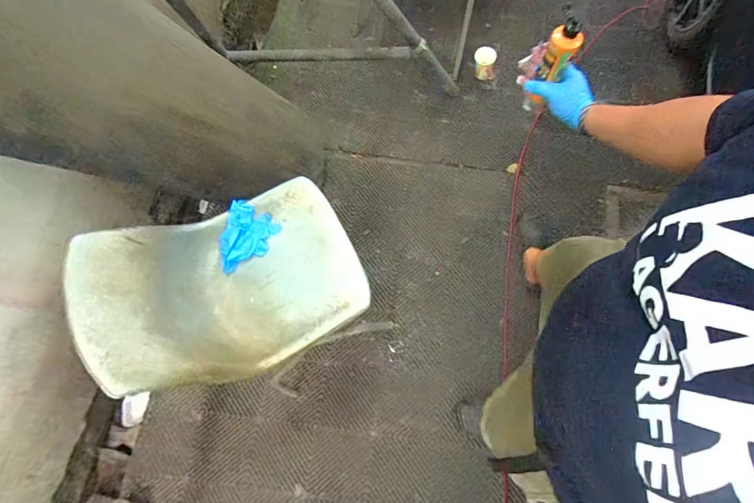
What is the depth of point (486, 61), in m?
1.699
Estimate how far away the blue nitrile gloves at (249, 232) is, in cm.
114.4
